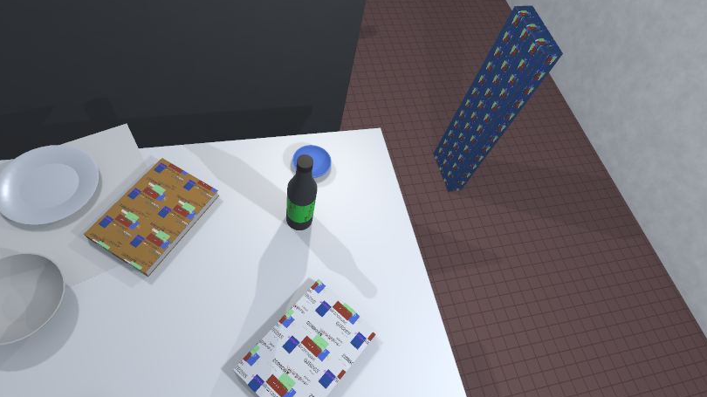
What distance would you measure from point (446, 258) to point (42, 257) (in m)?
1.564

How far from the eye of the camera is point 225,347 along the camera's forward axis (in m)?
0.792

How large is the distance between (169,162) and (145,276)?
0.861 ft

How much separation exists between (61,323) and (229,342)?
0.312 meters

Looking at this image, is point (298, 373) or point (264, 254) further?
point (264, 254)

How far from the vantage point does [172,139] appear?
57.18 inches

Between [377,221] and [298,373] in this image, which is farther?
[377,221]

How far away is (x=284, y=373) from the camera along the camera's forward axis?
2.514 ft

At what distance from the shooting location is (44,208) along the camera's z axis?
865 mm

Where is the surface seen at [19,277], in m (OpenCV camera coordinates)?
(-0.640, 0.152, 0.787)

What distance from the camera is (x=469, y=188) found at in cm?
217.1

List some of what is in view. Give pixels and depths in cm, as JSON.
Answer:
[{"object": "plate", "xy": [45, 184], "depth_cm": 89.2}, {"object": "bowl", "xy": [10, 298], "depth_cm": 77.0}, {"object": "book", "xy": [305, 353], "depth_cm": 79.0}]

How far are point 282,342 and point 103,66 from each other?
2.980 feet

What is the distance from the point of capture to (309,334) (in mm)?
808

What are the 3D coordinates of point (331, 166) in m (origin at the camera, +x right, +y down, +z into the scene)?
(-0.055, -0.080, 1.037)

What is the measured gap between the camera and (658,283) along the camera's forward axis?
2069 mm

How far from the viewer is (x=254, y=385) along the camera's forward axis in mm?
749
